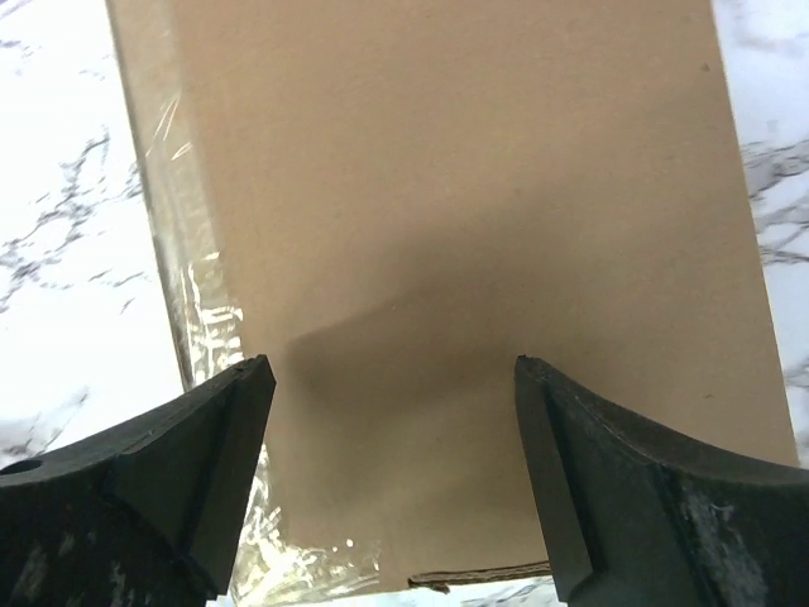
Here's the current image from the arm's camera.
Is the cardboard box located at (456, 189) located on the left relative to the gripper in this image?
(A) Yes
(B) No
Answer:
(B)
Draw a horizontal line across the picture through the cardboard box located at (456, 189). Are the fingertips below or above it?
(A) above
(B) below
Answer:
(B)
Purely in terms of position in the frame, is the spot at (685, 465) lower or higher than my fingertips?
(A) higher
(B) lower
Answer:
(B)
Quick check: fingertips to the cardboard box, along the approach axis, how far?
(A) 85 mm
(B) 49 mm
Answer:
(B)
